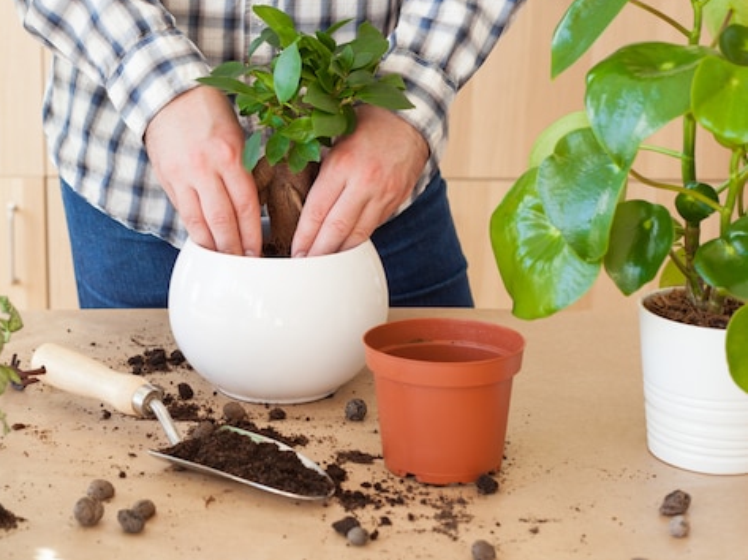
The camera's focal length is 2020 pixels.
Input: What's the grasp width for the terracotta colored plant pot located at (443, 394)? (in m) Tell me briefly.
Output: Around 0.1 m across.
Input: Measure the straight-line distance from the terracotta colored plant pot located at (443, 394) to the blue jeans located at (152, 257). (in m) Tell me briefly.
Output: Around 0.6 m, point to point.
